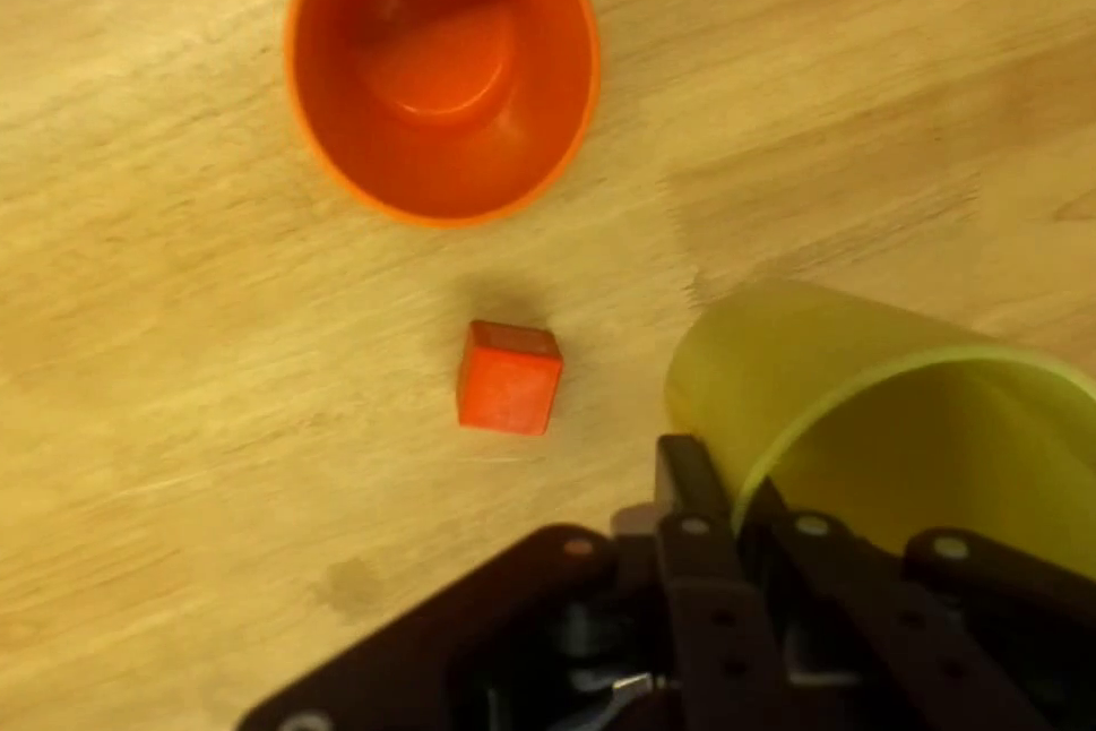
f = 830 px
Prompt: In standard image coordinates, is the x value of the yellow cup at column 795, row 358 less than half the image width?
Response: No.

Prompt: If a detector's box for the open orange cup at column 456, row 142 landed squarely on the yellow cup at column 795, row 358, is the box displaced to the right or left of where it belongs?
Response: Right.

